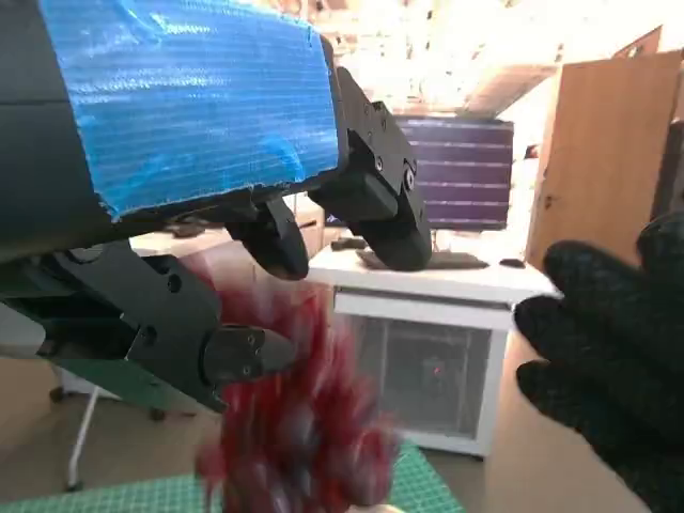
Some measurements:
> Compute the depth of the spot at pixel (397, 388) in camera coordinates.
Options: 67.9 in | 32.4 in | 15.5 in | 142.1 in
67.9 in
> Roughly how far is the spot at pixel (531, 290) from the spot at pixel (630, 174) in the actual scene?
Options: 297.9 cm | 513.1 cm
297.9 cm
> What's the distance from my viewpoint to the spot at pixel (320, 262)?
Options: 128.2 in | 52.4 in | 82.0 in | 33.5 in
52.4 in
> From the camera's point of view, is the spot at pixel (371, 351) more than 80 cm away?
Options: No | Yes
Yes
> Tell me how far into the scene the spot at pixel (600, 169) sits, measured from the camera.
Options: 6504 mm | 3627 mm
3627 mm
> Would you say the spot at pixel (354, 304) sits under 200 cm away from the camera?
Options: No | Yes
Yes
